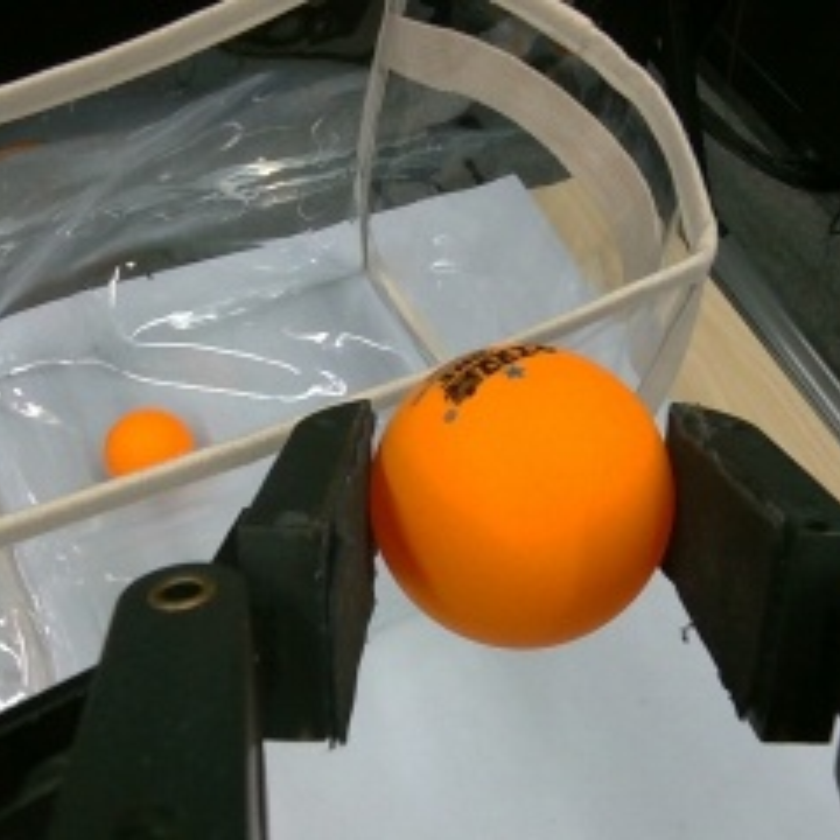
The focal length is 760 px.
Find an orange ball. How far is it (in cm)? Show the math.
Position in the image: (152, 439)
Edges: (104, 449), (185, 426)
Size in pixels = sqrt((185 - 104)**2 + (449 - 426)**2) = 84 px
Real size ~ 3.7 cm
Distance from the camera = focal length * real size / size in pixels = 760 * 3.7 / 84 = 33.5 cm
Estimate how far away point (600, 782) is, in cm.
33.6
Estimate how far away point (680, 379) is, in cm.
47.4
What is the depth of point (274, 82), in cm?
28.4
